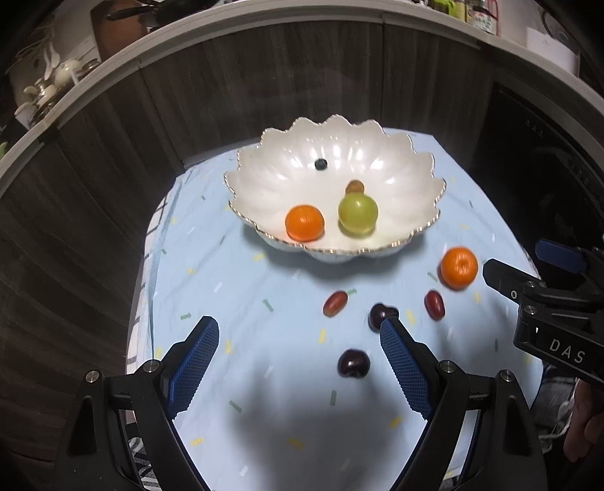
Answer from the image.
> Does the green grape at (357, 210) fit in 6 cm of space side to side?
Yes.
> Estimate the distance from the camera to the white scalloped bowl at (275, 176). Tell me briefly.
Around 35.1 cm.
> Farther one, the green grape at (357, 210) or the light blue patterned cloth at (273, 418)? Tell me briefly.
The green grape, by depth.
